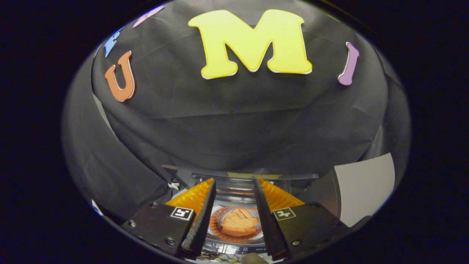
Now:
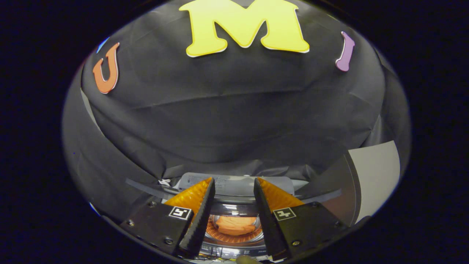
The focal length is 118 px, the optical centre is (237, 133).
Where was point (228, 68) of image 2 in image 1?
[238, 93]
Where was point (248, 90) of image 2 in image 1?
[252, 108]
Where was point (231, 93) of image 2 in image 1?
[240, 111]
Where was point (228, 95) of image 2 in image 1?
[238, 112]
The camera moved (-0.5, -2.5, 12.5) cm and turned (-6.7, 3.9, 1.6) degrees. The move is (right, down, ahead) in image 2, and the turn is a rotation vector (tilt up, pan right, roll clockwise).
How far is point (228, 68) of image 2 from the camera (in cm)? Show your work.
In image 1: (238, 93)
Lens distortion: too large to triangulate
Depth ≈ 25.4 cm
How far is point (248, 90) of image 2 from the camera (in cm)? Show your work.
In image 1: (252, 108)
Lens distortion: too large to triangulate
Depth ≈ 30.4 cm
